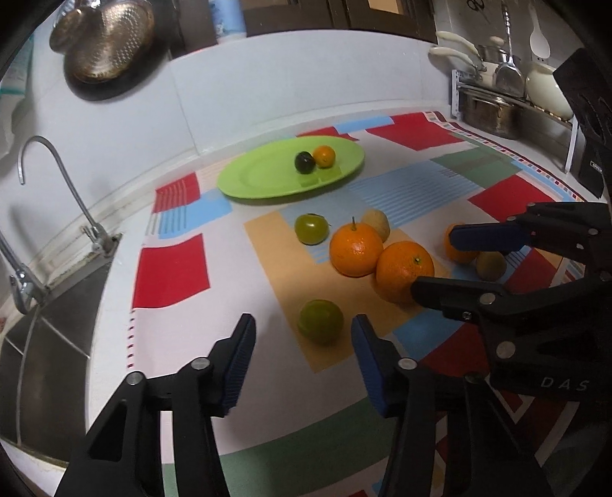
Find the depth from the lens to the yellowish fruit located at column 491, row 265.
133 mm.
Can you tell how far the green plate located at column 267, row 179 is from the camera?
316 mm.
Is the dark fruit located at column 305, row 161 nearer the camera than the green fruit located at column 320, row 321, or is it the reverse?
The green fruit.
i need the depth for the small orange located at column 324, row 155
292 mm.
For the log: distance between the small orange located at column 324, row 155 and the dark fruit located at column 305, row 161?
28 mm.
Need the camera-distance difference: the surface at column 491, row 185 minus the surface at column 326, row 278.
59 mm.
